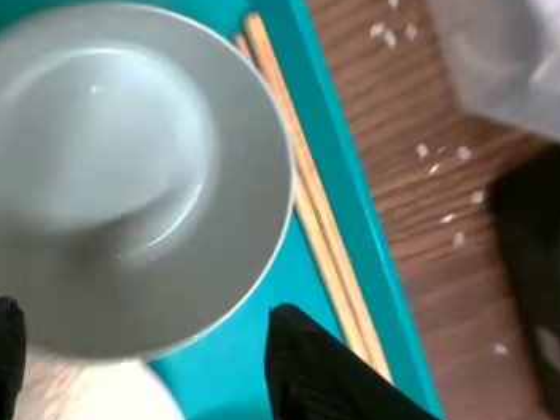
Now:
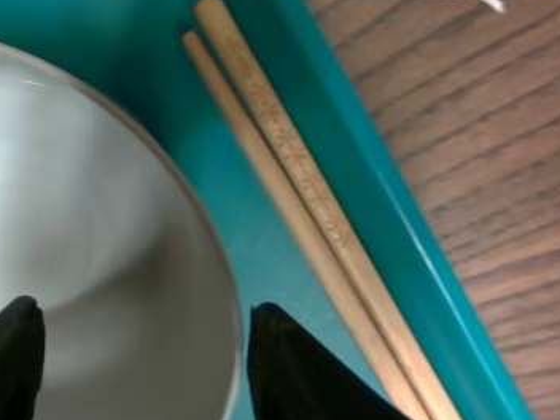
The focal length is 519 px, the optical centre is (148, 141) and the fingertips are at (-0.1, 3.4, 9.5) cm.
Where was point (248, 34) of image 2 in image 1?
[273, 41]
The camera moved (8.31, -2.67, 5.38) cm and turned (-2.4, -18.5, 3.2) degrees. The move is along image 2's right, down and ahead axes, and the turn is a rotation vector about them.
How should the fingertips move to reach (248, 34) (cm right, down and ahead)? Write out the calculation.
In image 1: (273, 41)
Lens distortion: small
With the camera's turn undone = (273, 41) rotated by (2.4, 18.5, -3.2) degrees = (467, -11)
Shift in x = 467 - 248 = 219 px
Pixels from centre = 467 - 148 = 319 px
Depth = (focal length * move right - pixels from centre * move ahead) / shift = (519 * 8.31 - 319 * 5.38) / 219 = (4312.89 - 1716.22) / 219 = 2596.67 / 219 = 11.9 cm
Right of the camera = (x - centre x) * depth / focal length = (248 - 148) * 11.9 / 519 = 2.3 cm
Down from the camera = (y - centre y) * depth / focal length = (34 - 141) * 11.9 / 519 = -2.5 cm
From the fingertips = (right, down, depth) - fingertips = (2.3, -2.5, 11.9) - (-0.1, 3.4, 9.5) = (2.4, -5.9, 2.4) cm
Between the fingers? no
